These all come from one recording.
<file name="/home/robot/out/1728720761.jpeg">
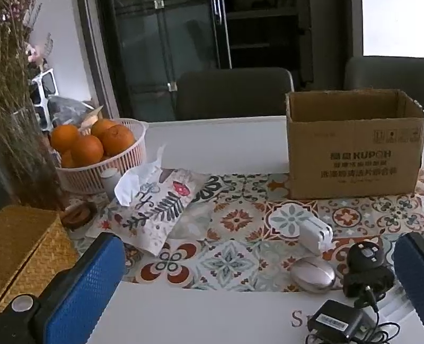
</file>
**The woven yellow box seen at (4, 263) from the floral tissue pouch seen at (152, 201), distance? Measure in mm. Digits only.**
268

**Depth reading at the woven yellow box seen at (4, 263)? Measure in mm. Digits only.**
399

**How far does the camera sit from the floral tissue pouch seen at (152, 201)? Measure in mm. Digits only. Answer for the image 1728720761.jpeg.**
537

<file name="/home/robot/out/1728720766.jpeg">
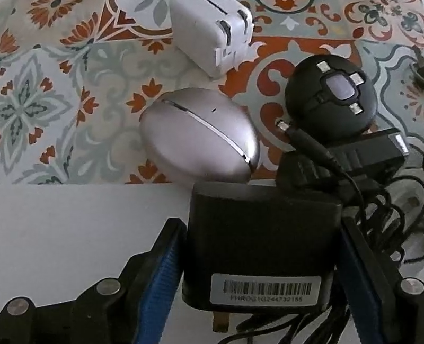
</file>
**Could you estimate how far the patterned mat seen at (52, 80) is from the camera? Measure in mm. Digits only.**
198

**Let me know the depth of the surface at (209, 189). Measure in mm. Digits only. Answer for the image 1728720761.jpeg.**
650

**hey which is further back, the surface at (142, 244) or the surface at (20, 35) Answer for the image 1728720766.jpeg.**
surface at (20, 35)

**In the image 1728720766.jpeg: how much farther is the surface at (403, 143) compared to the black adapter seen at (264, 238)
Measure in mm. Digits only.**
51

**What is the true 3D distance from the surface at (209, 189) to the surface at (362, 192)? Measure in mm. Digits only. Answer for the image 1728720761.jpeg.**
294

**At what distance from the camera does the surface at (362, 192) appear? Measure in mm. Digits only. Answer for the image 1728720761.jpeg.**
536

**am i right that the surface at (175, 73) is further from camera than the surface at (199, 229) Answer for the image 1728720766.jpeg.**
yes

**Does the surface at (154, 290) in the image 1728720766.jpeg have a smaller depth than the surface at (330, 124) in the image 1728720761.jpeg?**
yes

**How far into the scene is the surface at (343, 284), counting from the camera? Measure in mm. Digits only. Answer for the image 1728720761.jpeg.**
383

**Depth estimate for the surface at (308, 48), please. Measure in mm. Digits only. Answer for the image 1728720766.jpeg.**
206

